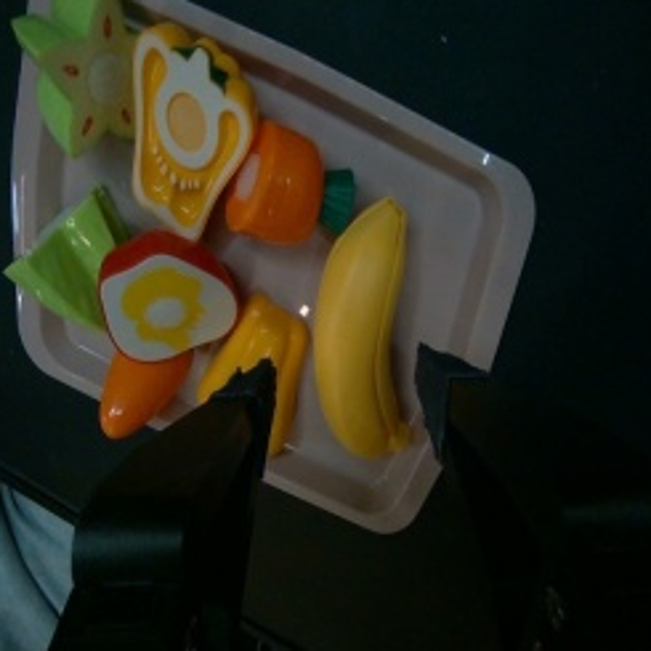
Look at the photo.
Am I right that point (x=418, y=538) is closer to the camera than the banana at (x=362, y=328), or not?
[a] No [b] Yes
Answer: [a]
Q: distance between the tray at (x=490, y=277) and the banana at (x=362, y=328)?
[a] 6.2cm [b] 11.4cm [c] 21.1cm
Answer: [a]
What's the distance from my viewpoint to point (x=591, y=102)?
[a] 9.0cm [b] 33.0cm [c] 17.3cm
Answer: [c]
From the camera's point of view, is the tray at (x=490, y=277) more than 8cm away?
[a] Yes [b] No
Answer: [a]
Is point (x=503, y=9) nearer the camera than point (x=368, y=514) is?
[a] No [b] Yes
Answer: [b]
